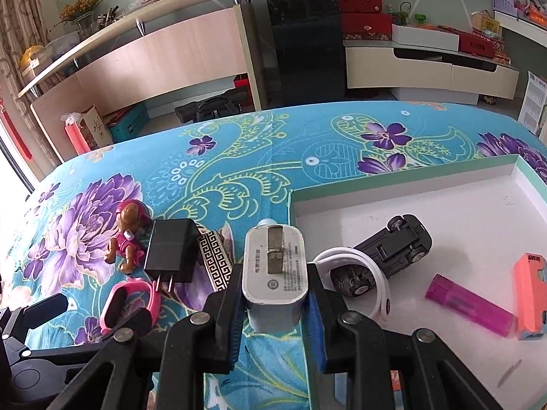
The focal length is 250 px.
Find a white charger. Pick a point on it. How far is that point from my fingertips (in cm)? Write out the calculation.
Where the fingertips would meet: pixel (273, 276), depth ≈ 12.9 cm
White charger: pixel (276, 284), depth ≈ 9.9 cm
Ahead = object depth − fingertip depth = 9.9 − 12.9 = -3.0 cm
Right of the fingertips ≈ 0.1 cm
Down from the fingertips ≈ -0.5 cm
Distance = √(ahead² + right² + down²) = √((-3.0)² + 0.1² + (-0.5)²) = 3.0 cm
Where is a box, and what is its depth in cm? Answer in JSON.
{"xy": [125, 124], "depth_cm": 135.2}
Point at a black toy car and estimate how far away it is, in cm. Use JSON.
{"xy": [398, 246], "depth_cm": 15.0}
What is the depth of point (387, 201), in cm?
21.9
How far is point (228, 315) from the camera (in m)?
0.082
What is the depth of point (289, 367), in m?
0.140
